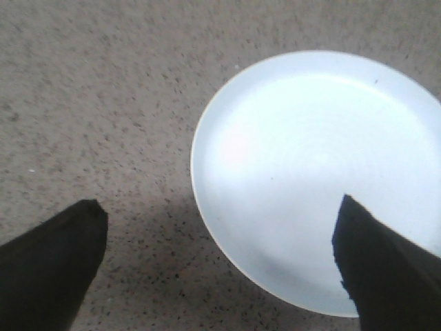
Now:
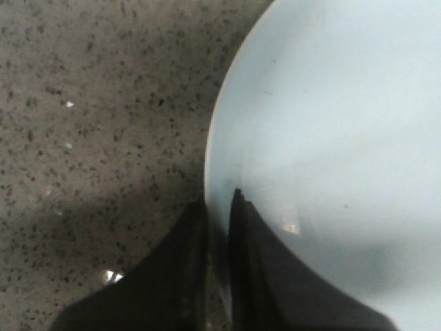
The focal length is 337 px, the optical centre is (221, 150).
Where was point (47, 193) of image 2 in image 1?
[129, 172]
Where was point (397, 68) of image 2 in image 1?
[317, 112]
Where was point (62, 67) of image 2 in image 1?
[142, 112]
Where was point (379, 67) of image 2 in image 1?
[307, 112]
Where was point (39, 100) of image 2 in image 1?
[129, 127]
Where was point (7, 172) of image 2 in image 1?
[109, 162]
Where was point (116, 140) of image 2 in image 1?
[168, 146]
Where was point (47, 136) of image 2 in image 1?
[132, 144]
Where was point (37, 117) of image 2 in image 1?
[128, 135]
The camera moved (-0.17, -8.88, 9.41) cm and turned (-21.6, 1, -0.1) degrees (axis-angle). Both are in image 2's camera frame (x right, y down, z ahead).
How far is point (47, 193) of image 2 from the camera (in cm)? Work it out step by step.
In image 1: (129, 172)
Lens distortion: small
Without the rotation = (129, 172) rotated by (21.6, -1, 0.1) degrees = (118, 41)
Shift in y = 41 - 193 = -152 px
Pixels from centre = 41 - 150 = -109 px
Depth = (focal length * move down - pixels from centre * move ahead) / shift = (337 * (-8.88) - (-109) * 9.41) / (-152) = (-2992.56 - (-1025.69)) / (-152) = -1966.87 / (-152) = 12.9 cm
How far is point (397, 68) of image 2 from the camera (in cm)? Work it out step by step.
In image 1: (317, 112)
Lens distortion: small
Without the rotation = (317, 112) rotated by (21.6, -1, 0.1) degrees = (322, -29)
Shift in y = -29 - 68 = -97 px
Pixels from centre = -29 - 150 = -179 px
Depth = (focal length * move down - pixels from centre * move ahead) / shift = (337 * (-8.88) - (-179) * 9.41) / (-97) = (-2992.56 - (-1684.39)) / (-97) = -1308.17 / (-97) = 13.5 cm
